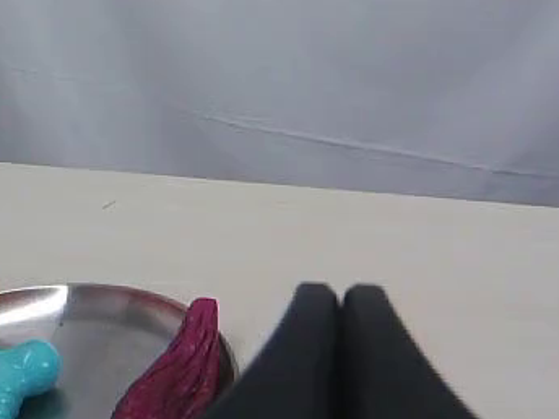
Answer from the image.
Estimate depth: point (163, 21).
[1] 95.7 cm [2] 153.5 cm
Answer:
1
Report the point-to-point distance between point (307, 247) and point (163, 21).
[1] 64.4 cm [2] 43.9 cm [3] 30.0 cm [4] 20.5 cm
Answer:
2
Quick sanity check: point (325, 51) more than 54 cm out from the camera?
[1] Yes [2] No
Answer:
1
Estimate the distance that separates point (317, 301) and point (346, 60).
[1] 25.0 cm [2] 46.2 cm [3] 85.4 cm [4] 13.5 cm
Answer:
3
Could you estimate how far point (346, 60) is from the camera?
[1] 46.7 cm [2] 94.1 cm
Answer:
2
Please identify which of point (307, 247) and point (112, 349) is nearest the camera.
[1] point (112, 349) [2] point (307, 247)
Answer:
1
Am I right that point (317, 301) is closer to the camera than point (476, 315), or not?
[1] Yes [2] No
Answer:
1
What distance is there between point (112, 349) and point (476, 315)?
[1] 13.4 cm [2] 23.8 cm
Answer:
2
